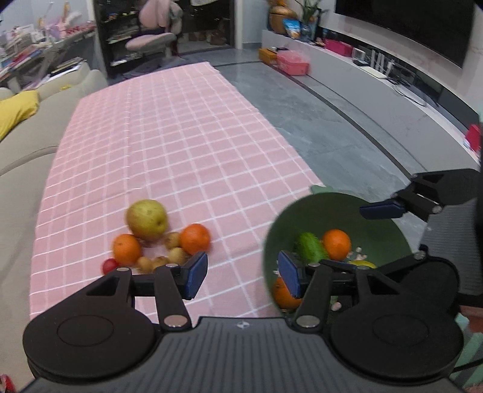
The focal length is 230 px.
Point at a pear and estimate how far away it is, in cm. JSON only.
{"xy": [147, 219], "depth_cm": 28.9}
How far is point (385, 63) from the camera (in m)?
1.19
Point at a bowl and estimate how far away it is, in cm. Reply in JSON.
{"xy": [332, 208], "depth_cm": 28.9}
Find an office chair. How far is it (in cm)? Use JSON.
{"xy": [150, 39], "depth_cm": 151.7}
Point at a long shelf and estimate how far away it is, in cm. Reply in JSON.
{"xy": [376, 81], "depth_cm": 118.2}
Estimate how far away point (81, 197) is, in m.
0.38
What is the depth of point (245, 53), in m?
2.33
